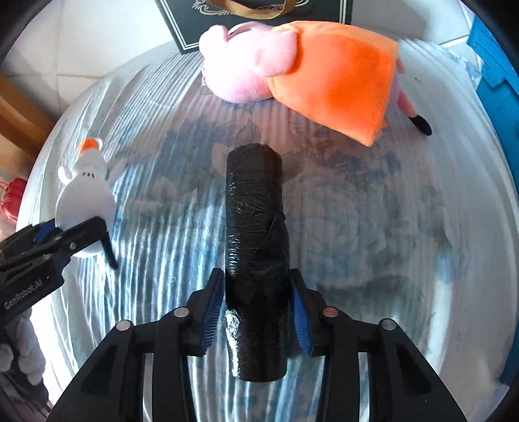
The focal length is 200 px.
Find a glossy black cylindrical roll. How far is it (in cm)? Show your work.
Pixel: (256, 247)
Opposite edges: (224, 263), (289, 262)
Apparent size = √((289 − 224)² + (263 − 262)²) = 65 px
Physical size ≈ 3.7 cm
Distance from the camera = focal length × physical size / apparent size = 200 × 3.7 / 65 = 11.4 cm
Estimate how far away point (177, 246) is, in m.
0.144
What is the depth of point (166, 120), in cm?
18.6
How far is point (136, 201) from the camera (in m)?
0.162
